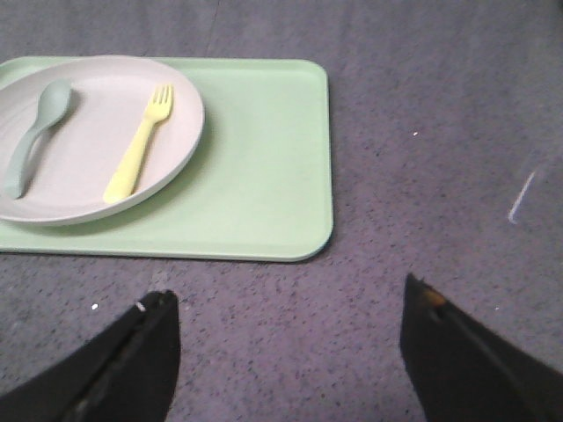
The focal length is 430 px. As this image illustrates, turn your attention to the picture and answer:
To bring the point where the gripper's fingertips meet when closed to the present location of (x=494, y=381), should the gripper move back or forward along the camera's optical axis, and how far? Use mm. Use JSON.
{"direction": "back", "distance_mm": 47}

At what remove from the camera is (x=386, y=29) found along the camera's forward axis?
1.766 ft

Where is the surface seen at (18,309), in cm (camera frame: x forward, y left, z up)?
(31.2, 18.6, -7.8)

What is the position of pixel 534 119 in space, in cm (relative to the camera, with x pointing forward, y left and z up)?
(42.5, -24.8, 7.9)

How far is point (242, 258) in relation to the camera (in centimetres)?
32.4

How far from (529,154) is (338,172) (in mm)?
174

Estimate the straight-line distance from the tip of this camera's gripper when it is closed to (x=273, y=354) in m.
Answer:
0.184

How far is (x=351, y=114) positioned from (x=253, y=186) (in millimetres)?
135

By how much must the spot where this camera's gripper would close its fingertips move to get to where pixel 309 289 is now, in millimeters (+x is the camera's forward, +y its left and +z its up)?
(199, -19, -33)

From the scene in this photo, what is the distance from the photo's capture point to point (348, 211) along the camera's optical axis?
36.0 cm

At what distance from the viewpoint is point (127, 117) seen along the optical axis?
441 mm

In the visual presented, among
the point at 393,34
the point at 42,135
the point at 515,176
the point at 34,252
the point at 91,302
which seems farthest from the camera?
the point at 393,34

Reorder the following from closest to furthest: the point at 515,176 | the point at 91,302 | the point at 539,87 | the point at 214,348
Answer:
the point at 214,348 < the point at 91,302 < the point at 515,176 < the point at 539,87

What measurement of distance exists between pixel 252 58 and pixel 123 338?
0.461 meters

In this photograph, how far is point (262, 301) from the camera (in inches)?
12.24

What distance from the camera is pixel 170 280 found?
0.324 metres

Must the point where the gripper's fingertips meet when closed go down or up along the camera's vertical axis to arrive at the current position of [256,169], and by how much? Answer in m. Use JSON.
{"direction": "up", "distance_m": 0.060}

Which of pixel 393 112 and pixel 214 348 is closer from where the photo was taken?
pixel 214 348

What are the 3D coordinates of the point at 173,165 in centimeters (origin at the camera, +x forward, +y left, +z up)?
(39.6, 9.6, 3.2)

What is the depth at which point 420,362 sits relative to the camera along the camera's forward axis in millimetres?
102

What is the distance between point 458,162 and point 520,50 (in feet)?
0.688

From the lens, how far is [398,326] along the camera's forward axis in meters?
0.296

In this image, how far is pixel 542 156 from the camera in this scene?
15.50 inches

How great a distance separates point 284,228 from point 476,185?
0.170m

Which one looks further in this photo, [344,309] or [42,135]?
[42,135]

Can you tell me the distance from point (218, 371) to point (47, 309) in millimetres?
134

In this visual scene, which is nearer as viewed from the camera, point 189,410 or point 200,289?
point 189,410
